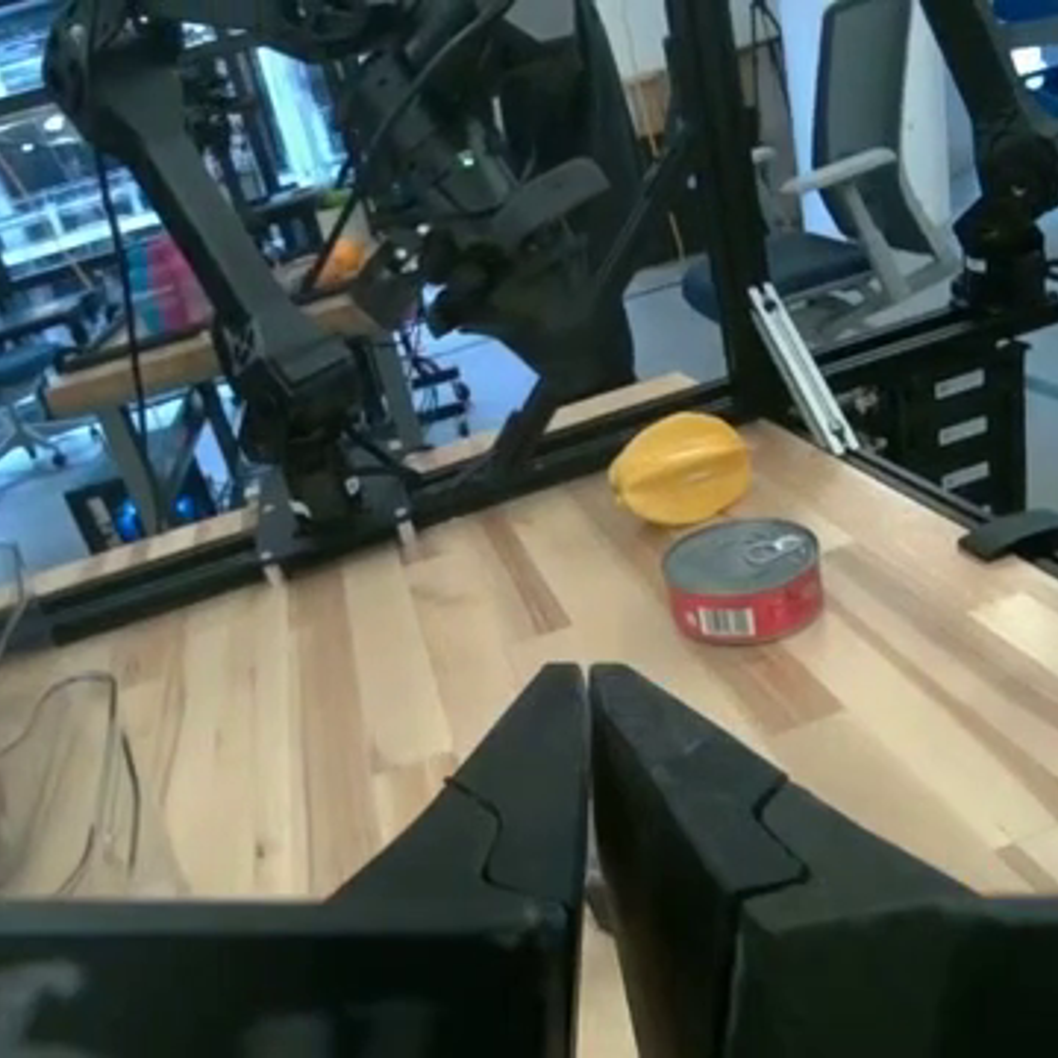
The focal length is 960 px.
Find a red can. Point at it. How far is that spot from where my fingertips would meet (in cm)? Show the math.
Where the fingertips would meet: pixel (594, 704), depth: about 11.0 cm
Red can: pixel (745, 562), depth: about 51.0 cm
Forward = object depth - fingertip depth = 51.0 - 11.0 = 40.0 cm
Right of the fingertips: about 11.8 cm
Down from the fingertips: about -0.6 cm
Total distance = sqrt(forward^2 + right^2 + down^2) = sqrt(40.0^2 + 11.8^2 + (-0.6)^2) = 41.7 cm
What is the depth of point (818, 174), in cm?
214.5
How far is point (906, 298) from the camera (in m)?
2.310
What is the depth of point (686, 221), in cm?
71.8
